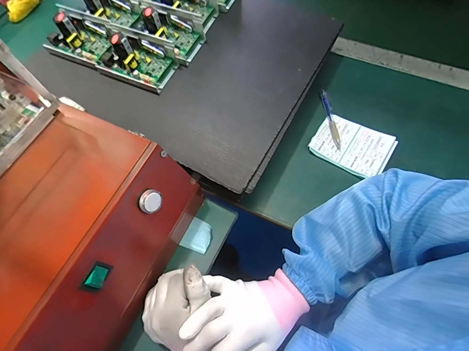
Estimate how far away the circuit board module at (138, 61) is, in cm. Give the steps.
Opposite edges: (109, 40), (178, 65)
True span across the line of sight ~ 12.9 cm
Apparent span = sqrt((178 - 109)**2 + (65 - 40)**2) = 73 px
Focal length ~ 270 px
Depth = focal length * true span / apparent span = 270 * 12.9 / 73 = 47.7 cm
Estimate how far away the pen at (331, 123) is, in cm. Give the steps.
Opposite edges: (321, 89), (340, 150)
True span across the line of sight ~ 12.0 cm
Apparent span = sqrt((340 - 321)**2 + (150 - 89)**2) = 64 px
Depth = focal length * true span / apparent span = 270 * 12.0 / 64 = 50.6 cm
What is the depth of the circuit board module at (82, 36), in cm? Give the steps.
Opposite edges: (50, 34), (111, 56)
True span across the line of sight ~ 12.1 cm
Apparent span = sqrt((111 - 50)**2 + (56 - 34)**2) = 65 px
Depth = focal length * true span / apparent span = 270 * 12.1 / 65 = 50.3 cm
